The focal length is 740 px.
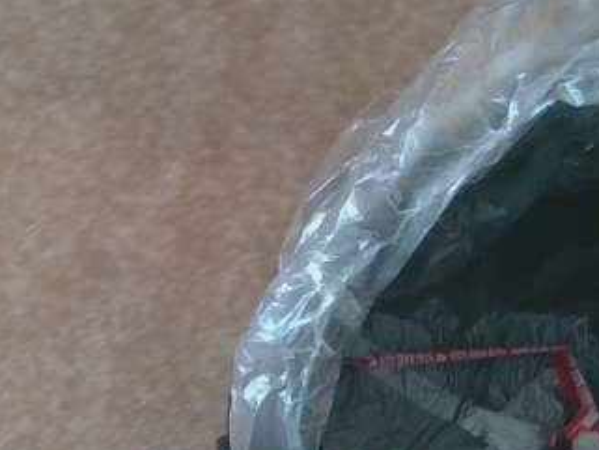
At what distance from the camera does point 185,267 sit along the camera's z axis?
18.74 inches

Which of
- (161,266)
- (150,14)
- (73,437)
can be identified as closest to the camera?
(73,437)

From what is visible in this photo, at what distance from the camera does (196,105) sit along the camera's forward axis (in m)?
0.504

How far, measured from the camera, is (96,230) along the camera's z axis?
469 millimetres

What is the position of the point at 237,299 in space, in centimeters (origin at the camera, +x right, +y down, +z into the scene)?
(-4.1, 4.9, 47.8)

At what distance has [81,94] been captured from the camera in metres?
0.489

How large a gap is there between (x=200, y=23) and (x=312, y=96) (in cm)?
9.3

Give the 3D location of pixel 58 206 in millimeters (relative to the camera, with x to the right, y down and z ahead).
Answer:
(-157, -12, 468)

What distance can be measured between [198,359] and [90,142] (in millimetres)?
160

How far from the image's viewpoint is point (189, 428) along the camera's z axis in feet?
1.485

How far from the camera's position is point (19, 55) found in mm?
487

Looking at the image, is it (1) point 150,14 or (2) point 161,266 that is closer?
(2) point 161,266

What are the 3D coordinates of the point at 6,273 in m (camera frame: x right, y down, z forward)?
(-0.186, 0.031, 0.451)

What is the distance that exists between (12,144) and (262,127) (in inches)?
6.59

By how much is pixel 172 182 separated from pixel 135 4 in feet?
0.427

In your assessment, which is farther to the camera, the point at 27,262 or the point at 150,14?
the point at 150,14

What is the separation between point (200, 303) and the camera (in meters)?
0.473

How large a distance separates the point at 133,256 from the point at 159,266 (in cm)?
1.8

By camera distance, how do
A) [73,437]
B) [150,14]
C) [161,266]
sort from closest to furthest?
[73,437] → [161,266] → [150,14]

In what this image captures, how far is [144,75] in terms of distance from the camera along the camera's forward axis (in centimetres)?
50.2

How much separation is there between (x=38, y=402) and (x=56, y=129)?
0.178 metres

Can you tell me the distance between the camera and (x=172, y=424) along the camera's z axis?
45.1 centimetres
